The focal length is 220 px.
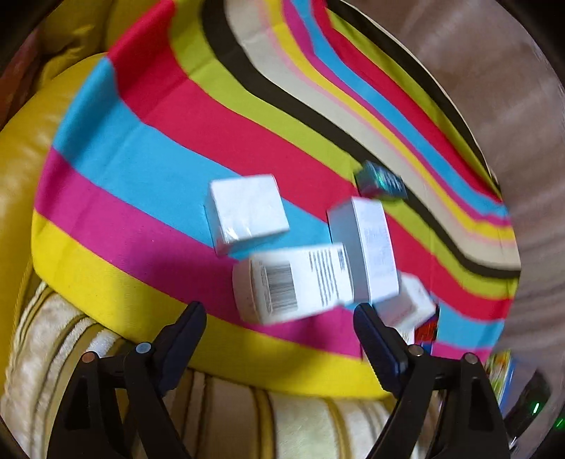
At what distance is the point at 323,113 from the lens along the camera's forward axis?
24.5cm

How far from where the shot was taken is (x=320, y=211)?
19.5 cm

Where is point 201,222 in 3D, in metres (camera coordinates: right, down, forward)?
(-0.054, -0.016, 0.146)

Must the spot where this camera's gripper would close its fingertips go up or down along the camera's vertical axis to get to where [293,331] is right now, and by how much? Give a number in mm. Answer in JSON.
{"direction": "down", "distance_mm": 30}

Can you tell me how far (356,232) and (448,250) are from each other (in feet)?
1.029

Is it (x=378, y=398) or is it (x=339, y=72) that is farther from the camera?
(x=339, y=72)

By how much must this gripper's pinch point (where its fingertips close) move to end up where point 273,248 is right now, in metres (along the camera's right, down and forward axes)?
(-0.003, -0.032, 0.035)

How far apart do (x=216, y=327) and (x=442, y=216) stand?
450 millimetres

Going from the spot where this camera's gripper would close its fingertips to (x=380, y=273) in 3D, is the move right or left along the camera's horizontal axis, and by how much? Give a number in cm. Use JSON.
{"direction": "right", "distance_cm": 8.2}

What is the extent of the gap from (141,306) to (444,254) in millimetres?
435

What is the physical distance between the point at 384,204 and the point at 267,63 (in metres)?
0.238

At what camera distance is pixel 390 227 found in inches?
9.45

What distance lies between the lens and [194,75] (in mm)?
151

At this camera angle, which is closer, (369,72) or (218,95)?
(218,95)

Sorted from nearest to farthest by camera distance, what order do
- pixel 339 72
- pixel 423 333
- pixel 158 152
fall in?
pixel 158 152 → pixel 423 333 → pixel 339 72

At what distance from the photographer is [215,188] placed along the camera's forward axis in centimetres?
12.2

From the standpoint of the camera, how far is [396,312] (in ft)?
0.545

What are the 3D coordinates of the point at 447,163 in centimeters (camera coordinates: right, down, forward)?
(45.2, -21.7, 42.1)

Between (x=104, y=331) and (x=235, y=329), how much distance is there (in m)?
0.091

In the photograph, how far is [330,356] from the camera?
0.162 meters

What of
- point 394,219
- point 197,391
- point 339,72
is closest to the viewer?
point 197,391

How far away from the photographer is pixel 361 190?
8.79 inches

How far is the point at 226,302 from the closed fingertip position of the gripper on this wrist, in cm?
3.6

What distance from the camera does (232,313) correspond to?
14.0 cm

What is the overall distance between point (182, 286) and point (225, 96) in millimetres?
180

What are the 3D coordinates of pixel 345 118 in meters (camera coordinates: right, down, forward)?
(0.099, -0.185, 0.269)

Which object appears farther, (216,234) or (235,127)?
(235,127)
